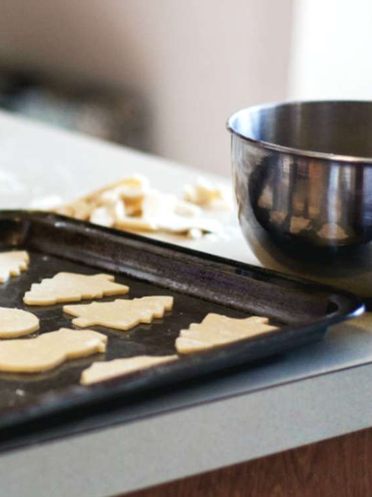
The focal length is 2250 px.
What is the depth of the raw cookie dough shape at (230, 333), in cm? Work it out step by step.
Edges: (174, 345), (268, 319)
True span: about 6.1 cm
Apparent span = sqrt((268 - 174)^2 + (345 - 319)^2) = 98 px
Depth = focal length * true span / apparent span = 2250 * 6.1 / 98 = 140.1 cm
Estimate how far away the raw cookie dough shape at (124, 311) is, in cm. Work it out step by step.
Edges: (63, 312), (173, 302)
True span: about 7.1 cm
Apparent span = sqrt((173 - 63)^2 + (312 - 302)^2) = 110 px
Depth = focal length * true span / apparent span = 2250 * 7.1 / 110 = 145.2 cm
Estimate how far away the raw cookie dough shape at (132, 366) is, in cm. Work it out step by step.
Edges: (80, 382), (176, 355)
True span: about 6.0 cm
Apparent span = sqrt((176 - 80)^2 + (382 - 355)^2) = 100 px
Depth = focal length * true span / apparent span = 2250 * 6.0 / 100 = 135.0 cm
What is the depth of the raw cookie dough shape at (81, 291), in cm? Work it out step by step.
Edges: (22, 300), (127, 287)
True span: about 7.1 cm
Apparent span = sqrt((127 - 22)^2 + (300 - 287)^2) = 106 px
Depth = focal length * true span / apparent span = 2250 * 7.1 / 106 = 150.7 cm
